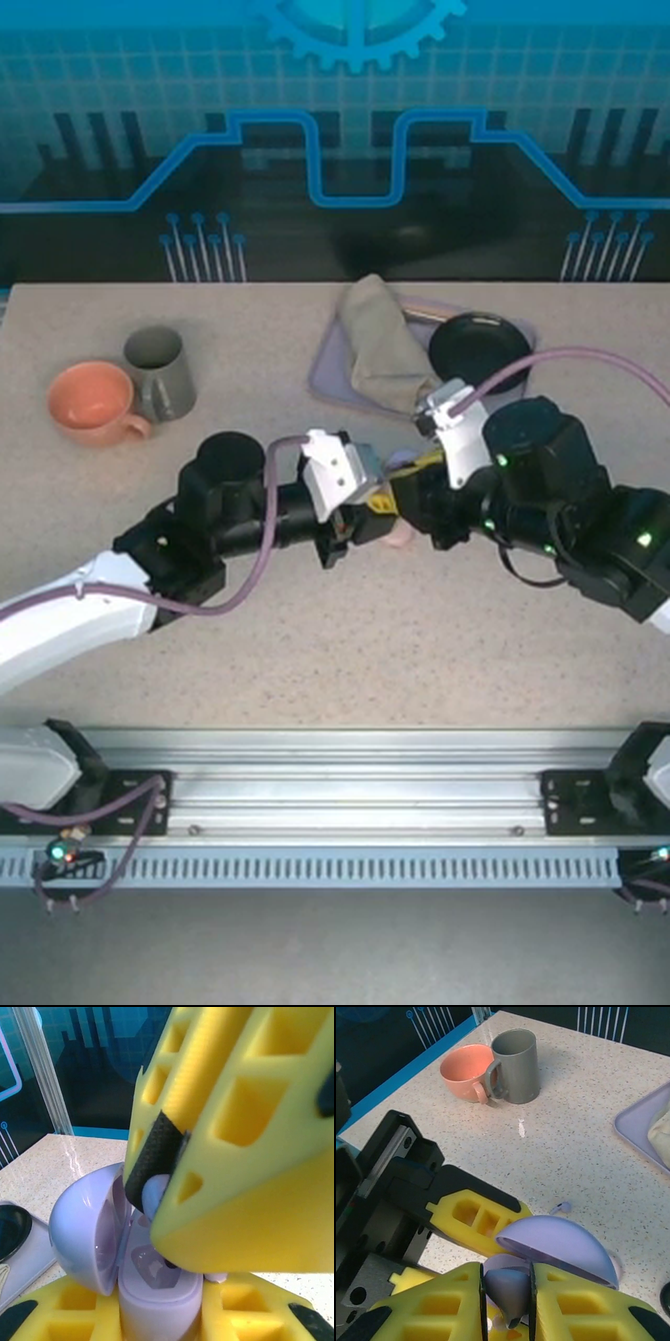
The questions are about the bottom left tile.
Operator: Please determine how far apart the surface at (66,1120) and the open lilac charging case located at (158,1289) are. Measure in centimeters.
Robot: about 81.2 centimeters
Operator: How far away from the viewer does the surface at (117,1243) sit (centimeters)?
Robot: about 6.9 centimeters
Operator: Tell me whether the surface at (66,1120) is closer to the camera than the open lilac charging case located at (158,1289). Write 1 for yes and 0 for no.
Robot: 0
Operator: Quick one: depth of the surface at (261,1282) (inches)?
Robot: about 2.7 inches
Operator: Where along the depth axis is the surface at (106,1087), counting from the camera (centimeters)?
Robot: about 70.9 centimeters
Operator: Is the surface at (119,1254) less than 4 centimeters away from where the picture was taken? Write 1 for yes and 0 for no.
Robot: 0
